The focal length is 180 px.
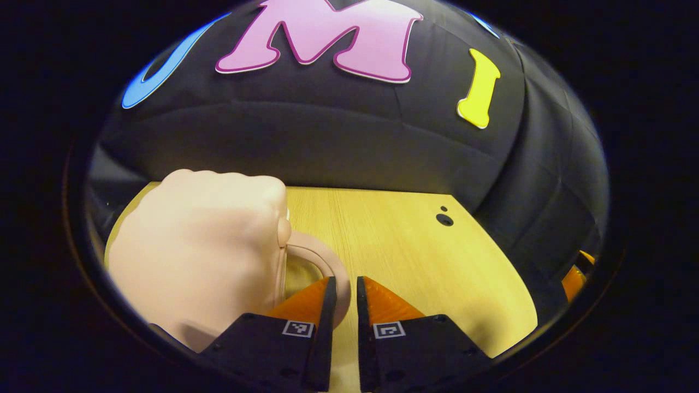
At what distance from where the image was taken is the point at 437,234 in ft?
1.286

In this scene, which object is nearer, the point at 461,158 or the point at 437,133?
the point at 437,133

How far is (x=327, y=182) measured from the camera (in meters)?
0.475

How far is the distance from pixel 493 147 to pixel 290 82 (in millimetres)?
645

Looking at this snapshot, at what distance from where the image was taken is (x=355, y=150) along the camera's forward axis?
401mm

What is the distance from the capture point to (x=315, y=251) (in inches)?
6.46

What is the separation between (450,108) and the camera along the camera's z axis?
0.334 m

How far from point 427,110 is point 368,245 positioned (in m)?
0.367

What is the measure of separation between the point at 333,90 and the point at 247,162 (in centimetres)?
27.6

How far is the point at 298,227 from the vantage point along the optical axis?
0.349 m

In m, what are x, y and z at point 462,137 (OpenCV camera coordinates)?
(0.311, -0.204, 0.406)

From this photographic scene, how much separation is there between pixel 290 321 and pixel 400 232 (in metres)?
0.346

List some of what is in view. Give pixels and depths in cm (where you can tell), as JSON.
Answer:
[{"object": "wooden table", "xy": [415, 256], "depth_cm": 32.6}, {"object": "pale pink suitcase", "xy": [201, 246]}]

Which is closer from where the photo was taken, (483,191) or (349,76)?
(349,76)

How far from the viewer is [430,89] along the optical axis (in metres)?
0.292

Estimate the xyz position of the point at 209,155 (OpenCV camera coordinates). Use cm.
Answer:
(-35.7, -12.5, 31.9)

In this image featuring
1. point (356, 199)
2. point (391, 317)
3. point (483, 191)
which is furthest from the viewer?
point (483, 191)

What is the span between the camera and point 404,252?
0.331 metres
